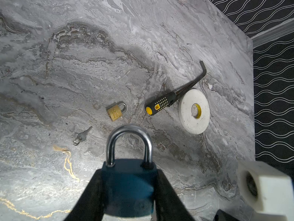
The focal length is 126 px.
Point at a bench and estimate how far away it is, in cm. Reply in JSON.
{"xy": [31, 77], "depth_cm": 20.6}
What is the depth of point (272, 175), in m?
0.10
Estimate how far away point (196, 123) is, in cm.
35.4
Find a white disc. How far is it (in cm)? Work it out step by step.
Location: (194, 111)
Edges: (194, 89), (194, 133)
Size in pixels = 133 − 89 = 44 px
Actual size ≈ 11.9 cm
Depth = focal length × actual size ÷ size in pixels = 126 × 11.9 ÷ 44 = 34.1 cm
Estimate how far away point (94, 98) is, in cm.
24.7
